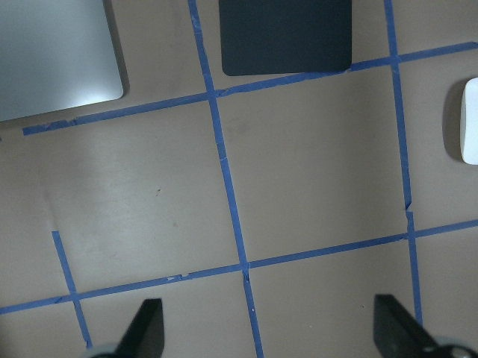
Input: To point the jaws dead-on at the mouse, how much should they move horizontally and vertically in the end effector's frame, in centimetres? Number only. Count right and down as positive.
Output: [+26.9, -12.8]
Input: What is the depth gap between the gripper fingertips and the mouse, along the approach direction only, in centimetres? Number only.
Output: 28.8
